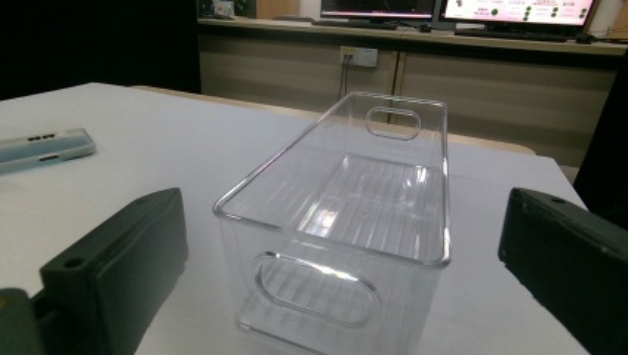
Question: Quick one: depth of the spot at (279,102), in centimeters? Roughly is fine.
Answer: about 166 centimeters

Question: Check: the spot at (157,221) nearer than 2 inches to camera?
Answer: no

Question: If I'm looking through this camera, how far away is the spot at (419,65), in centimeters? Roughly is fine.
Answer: about 140 centimeters

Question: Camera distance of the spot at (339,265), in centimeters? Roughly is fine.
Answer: about 13 centimeters

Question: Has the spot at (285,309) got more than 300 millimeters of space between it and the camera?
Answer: no

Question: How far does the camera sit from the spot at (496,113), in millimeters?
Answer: about 1385 millimeters

